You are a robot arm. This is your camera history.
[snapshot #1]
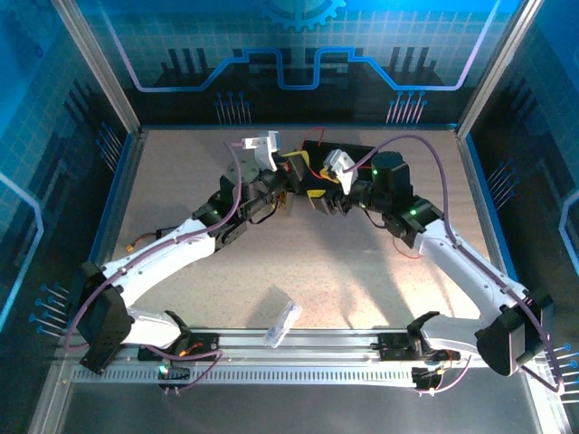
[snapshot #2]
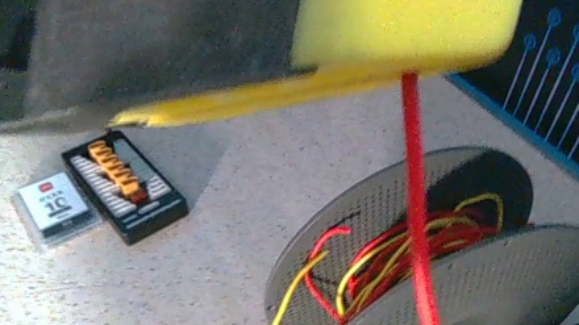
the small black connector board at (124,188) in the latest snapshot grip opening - 0.069 m.
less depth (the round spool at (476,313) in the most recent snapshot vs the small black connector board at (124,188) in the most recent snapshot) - The round spool.
